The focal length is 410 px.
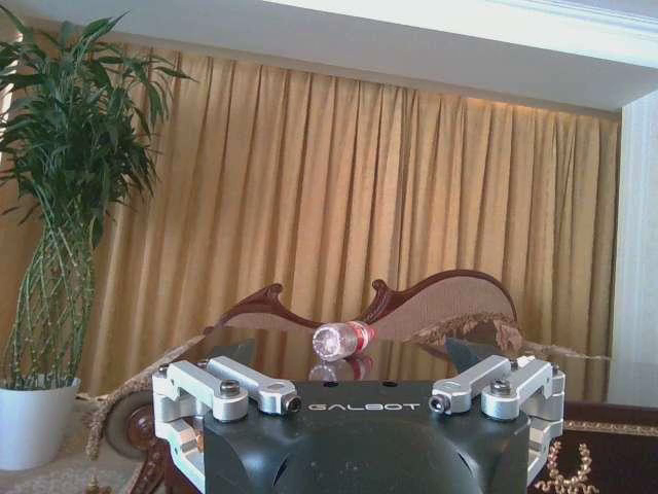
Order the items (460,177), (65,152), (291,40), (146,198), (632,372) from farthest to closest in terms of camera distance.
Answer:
(460,177) > (146,198) > (291,40) > (65,152) > (632,372)

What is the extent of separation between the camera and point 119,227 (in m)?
2.553

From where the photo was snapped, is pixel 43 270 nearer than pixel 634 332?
Yes

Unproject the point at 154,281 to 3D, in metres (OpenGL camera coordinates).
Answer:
(-1.130, -0.188, -2.589)

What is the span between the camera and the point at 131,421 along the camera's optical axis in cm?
117.5

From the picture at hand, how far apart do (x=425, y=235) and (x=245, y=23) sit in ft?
5.700

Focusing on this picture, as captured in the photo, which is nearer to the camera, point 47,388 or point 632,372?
point 632,372

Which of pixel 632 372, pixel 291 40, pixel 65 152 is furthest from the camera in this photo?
pixel 291 40

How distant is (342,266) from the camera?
276.4 cm

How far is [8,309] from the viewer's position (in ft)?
7.590

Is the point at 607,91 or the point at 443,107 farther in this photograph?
the point at 443,107

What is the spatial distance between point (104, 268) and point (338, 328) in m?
2.341

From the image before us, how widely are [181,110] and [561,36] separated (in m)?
2.279

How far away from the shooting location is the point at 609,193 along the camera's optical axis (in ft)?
9.828

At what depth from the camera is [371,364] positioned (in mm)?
696

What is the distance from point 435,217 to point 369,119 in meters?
0.827

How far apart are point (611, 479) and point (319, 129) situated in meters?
2.519

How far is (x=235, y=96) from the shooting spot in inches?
106.64

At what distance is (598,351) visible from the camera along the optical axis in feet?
8.888

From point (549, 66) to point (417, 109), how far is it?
2.871 feet

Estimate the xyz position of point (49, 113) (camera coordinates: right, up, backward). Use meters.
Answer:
(-1.255, 0.619, -1.790)

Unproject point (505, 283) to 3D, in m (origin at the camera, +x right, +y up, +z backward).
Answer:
(1.247, -0.224, -2.882)

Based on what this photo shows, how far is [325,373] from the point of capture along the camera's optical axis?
616 millimetres
